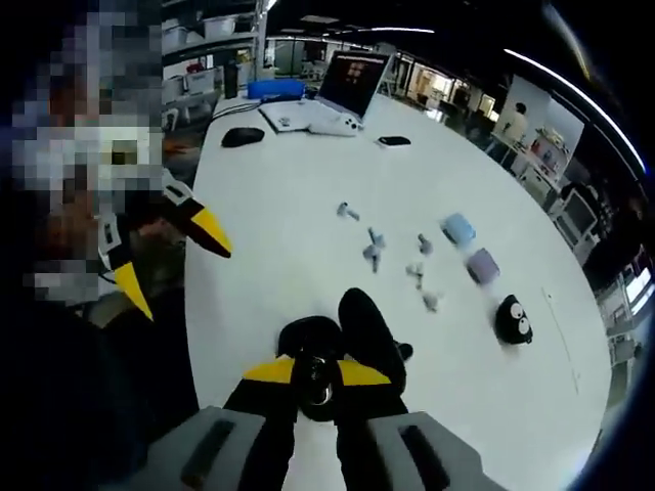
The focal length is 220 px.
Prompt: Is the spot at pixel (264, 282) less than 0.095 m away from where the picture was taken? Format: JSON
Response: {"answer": false}

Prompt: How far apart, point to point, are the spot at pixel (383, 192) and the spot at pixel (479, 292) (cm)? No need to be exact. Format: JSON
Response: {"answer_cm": 22}

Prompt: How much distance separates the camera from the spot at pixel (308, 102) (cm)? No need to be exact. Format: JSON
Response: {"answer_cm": 66}

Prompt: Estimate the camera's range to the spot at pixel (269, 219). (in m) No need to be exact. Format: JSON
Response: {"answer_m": 0.28}

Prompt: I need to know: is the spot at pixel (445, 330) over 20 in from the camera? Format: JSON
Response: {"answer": false}

